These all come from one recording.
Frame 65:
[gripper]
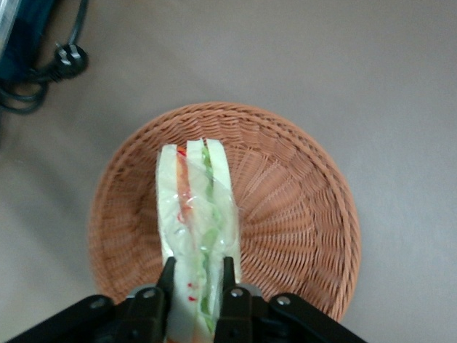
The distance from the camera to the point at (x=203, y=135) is 32 cm.
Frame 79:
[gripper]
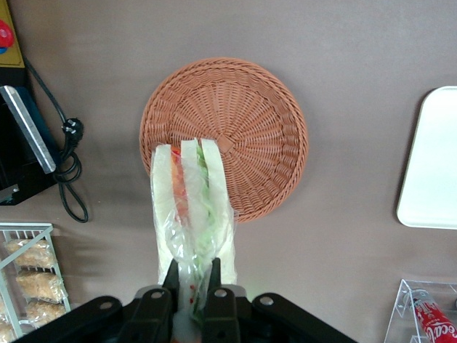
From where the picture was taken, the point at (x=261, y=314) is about 10 cm away.
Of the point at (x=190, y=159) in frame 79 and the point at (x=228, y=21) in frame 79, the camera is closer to the point at (x=190, y=159) in frame 79.
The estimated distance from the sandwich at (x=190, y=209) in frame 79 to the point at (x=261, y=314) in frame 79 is 7 cm.
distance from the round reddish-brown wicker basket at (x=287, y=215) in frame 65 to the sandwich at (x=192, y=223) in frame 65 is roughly 20 cm
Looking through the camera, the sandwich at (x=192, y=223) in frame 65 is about 14 cm away.
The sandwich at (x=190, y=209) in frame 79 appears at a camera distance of 16 cm.
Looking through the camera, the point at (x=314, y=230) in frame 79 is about 59 cm away.
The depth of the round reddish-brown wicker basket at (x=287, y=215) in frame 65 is 32 cm.
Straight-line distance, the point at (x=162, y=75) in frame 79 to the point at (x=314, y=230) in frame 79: 43 cm.
